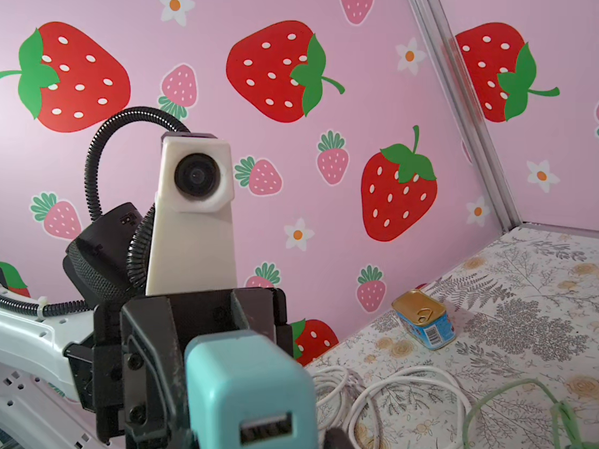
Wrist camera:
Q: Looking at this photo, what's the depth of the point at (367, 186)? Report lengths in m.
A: 0.765 meters
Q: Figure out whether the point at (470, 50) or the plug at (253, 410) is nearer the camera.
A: the plug at (253, 410)
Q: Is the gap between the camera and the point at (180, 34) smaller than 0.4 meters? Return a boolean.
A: false
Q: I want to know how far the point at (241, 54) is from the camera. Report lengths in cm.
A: 67.6 centimeters
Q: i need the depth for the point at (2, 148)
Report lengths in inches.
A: 23.2 inches
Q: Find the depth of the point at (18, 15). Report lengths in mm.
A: 577 millimeters
